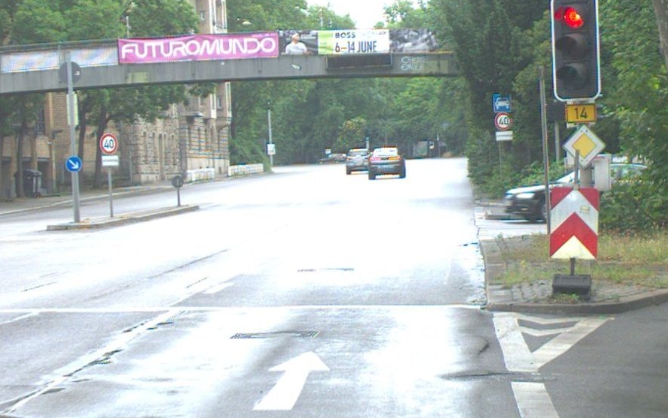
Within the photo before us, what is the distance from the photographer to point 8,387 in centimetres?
1806

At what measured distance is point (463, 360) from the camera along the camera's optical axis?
65.8 feet

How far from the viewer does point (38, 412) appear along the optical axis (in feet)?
53.2

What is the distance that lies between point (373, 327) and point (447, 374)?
477cm

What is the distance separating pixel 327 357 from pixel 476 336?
2278 millimetres

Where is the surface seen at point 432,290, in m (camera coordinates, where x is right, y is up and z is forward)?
(1.17, -0.95, 30.57)

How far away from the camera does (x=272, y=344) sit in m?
21.9

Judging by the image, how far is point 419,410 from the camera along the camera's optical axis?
53.4 ft

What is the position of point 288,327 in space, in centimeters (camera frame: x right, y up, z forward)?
(-41, -108, 2364)

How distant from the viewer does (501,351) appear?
20.9 m

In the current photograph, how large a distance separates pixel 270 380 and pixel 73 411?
229 centimetres

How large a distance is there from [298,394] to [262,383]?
0.49 metres

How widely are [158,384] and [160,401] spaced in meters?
1.09

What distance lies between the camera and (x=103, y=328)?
24.0 meters

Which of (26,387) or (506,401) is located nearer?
(506,401)

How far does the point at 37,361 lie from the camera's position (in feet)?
66.9

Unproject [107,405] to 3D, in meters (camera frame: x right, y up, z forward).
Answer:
(-1.48, -1.27, 16.74)

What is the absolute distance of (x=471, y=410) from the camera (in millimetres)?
16332

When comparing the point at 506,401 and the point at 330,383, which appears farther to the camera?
the point at 330,383

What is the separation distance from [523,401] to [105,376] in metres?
3.13
